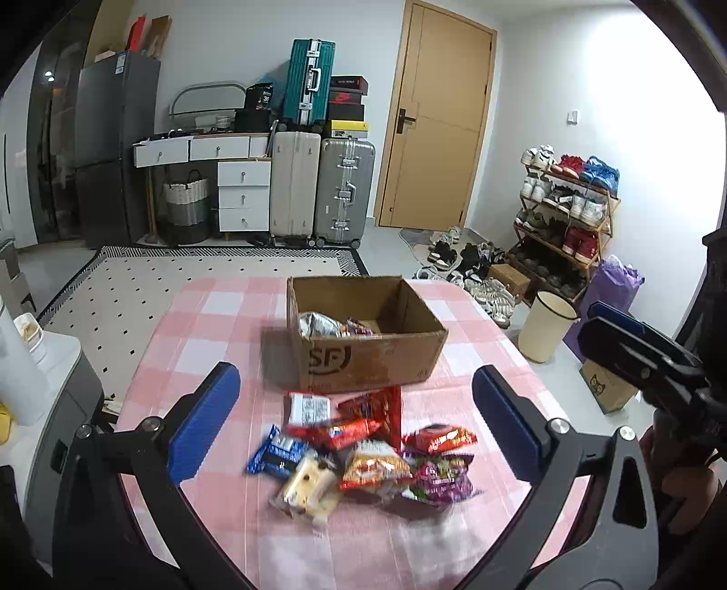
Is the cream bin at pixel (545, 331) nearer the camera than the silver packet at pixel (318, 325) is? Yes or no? no
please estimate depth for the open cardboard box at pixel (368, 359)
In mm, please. Looks like 443 mm.
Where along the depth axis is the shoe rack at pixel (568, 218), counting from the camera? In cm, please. I'd estimate 161.6 cm.
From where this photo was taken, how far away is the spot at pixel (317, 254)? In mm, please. Approximately 2313 mm.
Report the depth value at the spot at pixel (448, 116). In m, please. It's about 2.492 m away.
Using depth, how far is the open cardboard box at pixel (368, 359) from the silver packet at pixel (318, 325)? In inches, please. Around 4.6 in.
